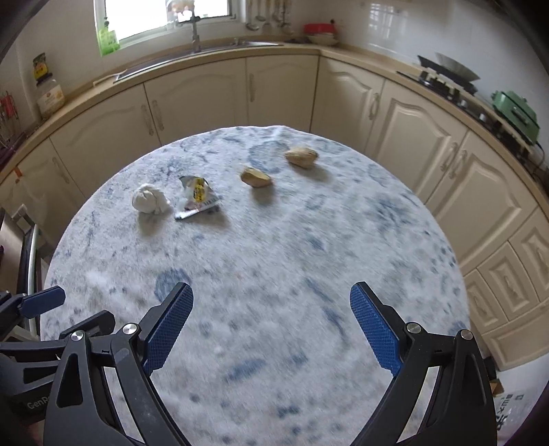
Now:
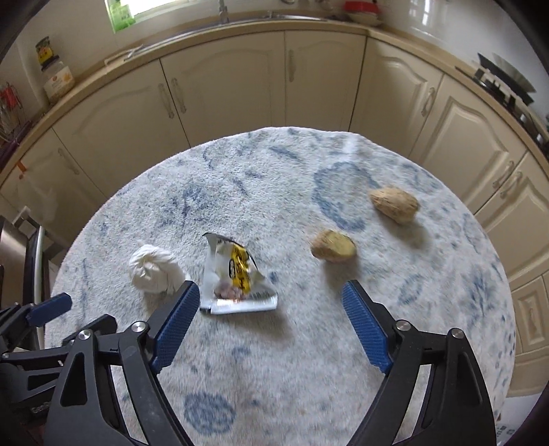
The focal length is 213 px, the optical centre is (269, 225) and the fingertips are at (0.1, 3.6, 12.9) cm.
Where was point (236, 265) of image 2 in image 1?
[197, 189]
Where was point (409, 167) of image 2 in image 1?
[321, 140]
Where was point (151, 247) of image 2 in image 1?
[148, 184]
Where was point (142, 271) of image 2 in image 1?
[141, 194]
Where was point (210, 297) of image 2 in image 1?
[181, 210]
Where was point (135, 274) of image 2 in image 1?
[137, 196]
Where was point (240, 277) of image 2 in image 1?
[199, 195]
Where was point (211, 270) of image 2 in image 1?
[183, 196]
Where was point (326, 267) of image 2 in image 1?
[252, 190]
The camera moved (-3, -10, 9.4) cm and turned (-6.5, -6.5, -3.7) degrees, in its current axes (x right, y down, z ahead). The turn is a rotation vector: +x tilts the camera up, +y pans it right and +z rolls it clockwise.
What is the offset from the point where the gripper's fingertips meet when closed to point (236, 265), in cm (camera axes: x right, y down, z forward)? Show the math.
Match in image 1: (197, 189)
Lens distortion: small
Without the rotation = (197, 189) rotated by (6.5, 6.5, 3.7) degrees = (225, 161)
Shift in y = 161 − 265 = -104 px
Pixels from centre = 161 − 225 = -64 px
Depth = (focal length × move down − pixels from centre × move ahead) ÷ shift = (213 × (-10) − (-64) × 9.4) ÷ (-104) = (-2130 − (-601.6)) ÷ (-104) = -1528.4 ÷ (-104) = 14.7 cm
Right of the camera = (x − centre x) × depth ÷ focal length = (236 − 269) × 14.7 ÷ 213 = -2.3 cm
Down from the camera = (y − centre y) × depth ÷ focal length = (265 − 225) × 14.7 ÷ 213 = 2.8 cm
Offset = (right, down, depth) − fingertips = (-2.3, 2.8, 14.7) − (0.1, 3.6, 12.9) = (-2.4, -0.8, 1.8) cm
If I closed now, would that point be between the fingertips? no
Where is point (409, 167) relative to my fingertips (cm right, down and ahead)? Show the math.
Match in image 1: (321, 140)
Lens distortion: significant, but it mostly cancels in the depth
Without the rotation = (321, 140) rotated by (6.5, 6.5, 3.7) degrees = (358, 111)
Shift in y = 111 − 167 = -56 px
Pixels from centre = 111 − 225 = -114 px
Depth = (focal length × move down − pixels from centre × move ahead) ÷ shift = (213 × (-10) − (-114) × 9.4) ÷ (-56) = (-2130 − (-1071.6)) ÷ (-56) = -1058.4 ÷ (-56) = 18.9 cm
Right of the camera ≈ 15.3 cm
Down from the camera ≈ -6.4 cm
Offset = (right, down, depth) − fingertips = (15.3, -6.4, 18.9) − (0.1, 3.6, 12.9) = (15.2, -10.0, 6.0) cm
If I closed now, would that point be between the fingertips? no
